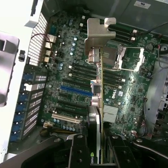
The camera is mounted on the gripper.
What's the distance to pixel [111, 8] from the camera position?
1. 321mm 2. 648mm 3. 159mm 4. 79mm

1

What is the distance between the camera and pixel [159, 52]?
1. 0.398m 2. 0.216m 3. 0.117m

1

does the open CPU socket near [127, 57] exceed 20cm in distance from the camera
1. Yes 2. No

1

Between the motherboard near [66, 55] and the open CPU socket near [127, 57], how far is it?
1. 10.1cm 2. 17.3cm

2

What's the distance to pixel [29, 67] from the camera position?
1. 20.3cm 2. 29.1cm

2

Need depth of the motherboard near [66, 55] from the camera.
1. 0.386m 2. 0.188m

1

